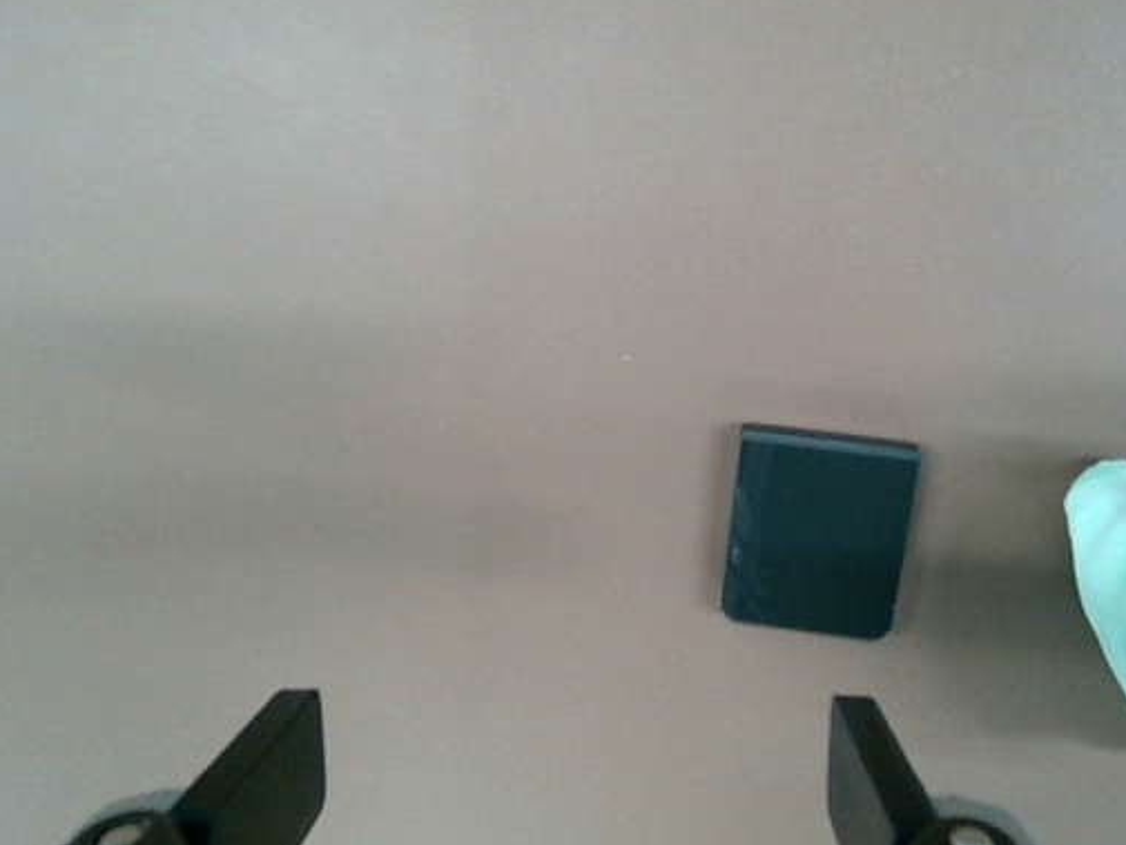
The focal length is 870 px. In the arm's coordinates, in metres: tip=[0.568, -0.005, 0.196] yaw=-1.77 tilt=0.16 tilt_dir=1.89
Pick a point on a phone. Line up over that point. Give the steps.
Phone: at (819, 529)
Where the gripper would land: (679, 448)
Gap right in the picture ≈ 0.058 m
Gap up in the picture ≈ -0.030 m
Picture right, in the arm's axes = (cos(yaw), sin(yaw)) = (cos(-1.77), sin(-1.77)) = (-0.198, -0.980)
Picture up, in the arm's axes = (-sin(yaw), cos(yaw)) = (0.980, -0.198)
Move = gap right × picture right + gap up × picture up = 0.058 × (-0.198, -0.980) + (-0.030) × (0.980, -0.198) = (-0.041, -0.051) m
New position = tip + move = (0.568, -0.005) + (-0.041, -0.051) = (0.527, -0.056) m
Distance to move = √((-0.041)² + (-0.051)²) = 0.065 m
Lined up already (within 0.02 m)? 0.065 ≥ 0.02, so no
